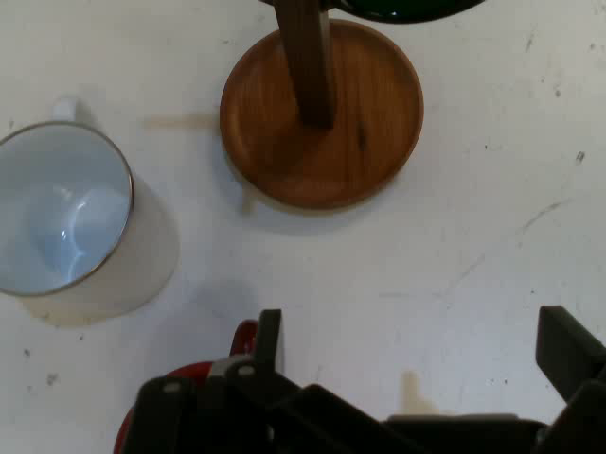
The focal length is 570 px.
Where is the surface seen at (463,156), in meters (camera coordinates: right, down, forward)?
(0.114, -0.050, 0.411)

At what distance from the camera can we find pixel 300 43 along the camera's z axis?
339 mm

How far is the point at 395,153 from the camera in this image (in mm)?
411

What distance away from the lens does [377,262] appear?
396 mm

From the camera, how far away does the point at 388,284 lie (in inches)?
15.34

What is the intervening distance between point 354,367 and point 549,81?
250 millimetres

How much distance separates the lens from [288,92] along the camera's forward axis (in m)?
0.44

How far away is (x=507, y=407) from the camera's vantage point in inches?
14.08

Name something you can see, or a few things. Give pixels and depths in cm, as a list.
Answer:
- white enamel mug (66,227): 41.7 cm
- wooden mug tree (322,113): 40.9 cm

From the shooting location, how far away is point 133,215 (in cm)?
33.8

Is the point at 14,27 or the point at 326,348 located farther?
the point at 14,27

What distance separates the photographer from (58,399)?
0.39 meters

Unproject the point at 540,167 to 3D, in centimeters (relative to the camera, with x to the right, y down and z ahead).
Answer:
(16.5, -4.1, 40.2)

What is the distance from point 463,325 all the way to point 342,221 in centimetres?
10.8

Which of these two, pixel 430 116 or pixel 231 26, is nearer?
pixel 430 116

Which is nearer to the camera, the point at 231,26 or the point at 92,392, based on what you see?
the point at 92,392

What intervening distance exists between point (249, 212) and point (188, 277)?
6.4 cm

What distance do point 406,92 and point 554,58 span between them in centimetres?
11.1
